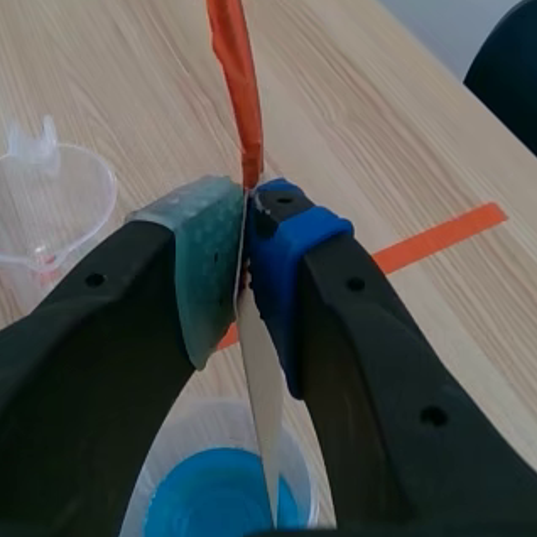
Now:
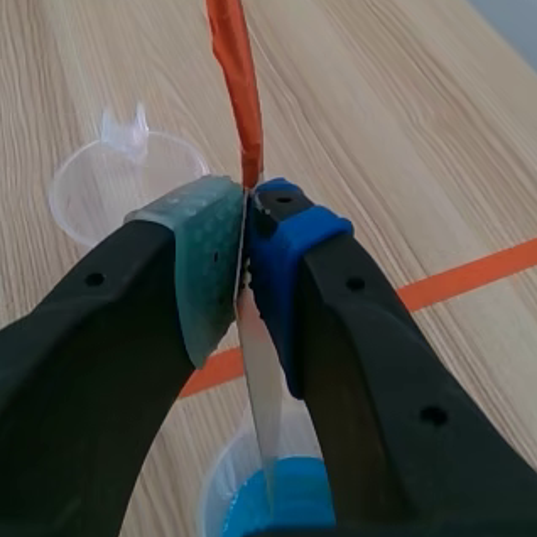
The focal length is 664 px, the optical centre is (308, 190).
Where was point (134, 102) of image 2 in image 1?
[43, 114]
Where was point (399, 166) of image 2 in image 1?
[312, 162]
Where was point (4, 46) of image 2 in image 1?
out of view
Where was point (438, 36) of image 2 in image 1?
[348, 34]
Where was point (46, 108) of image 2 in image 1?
out of view
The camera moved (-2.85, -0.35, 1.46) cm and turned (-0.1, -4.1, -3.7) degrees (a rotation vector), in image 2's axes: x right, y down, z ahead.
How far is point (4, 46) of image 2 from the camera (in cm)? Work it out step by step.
Same point in image 1: out of view, so can't triangulate
Depth ≈ 61.9 cm
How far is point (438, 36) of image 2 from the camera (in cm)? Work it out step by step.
Same point in image 1: (348, 34)
Lens distortion: small
Without the rotation = (348, 34) rotated by (0.1, 4.1, 3.7) degrees = (406, 36)
Shift in x = 406 - 438 = -32 px
Pixels from centre = 406 - 308 = 98 px
Depth = (focal length × move right - pixels from centre × move ahead) / shift = (664 × (-2.85) - 98 × 1.46) / (-32) = (-1892.4 - 143.08) / (-32) = -2035.48 / (-32) = 63.6 cm
